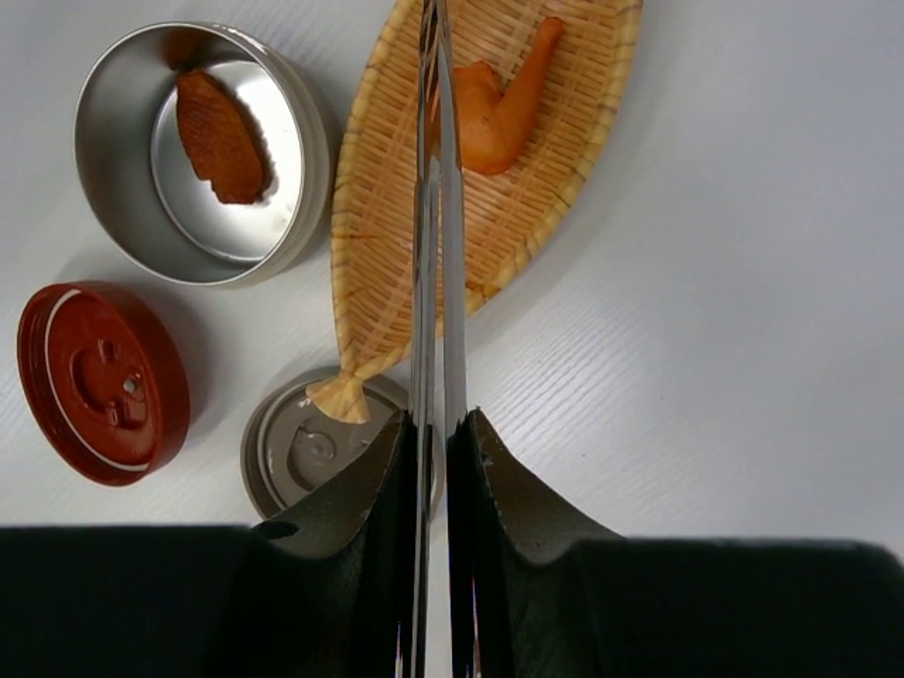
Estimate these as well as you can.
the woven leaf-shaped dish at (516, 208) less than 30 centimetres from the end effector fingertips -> Yes.
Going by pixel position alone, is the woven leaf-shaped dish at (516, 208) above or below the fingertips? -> Above.
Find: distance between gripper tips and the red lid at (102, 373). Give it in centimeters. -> 26.0 centimetres.
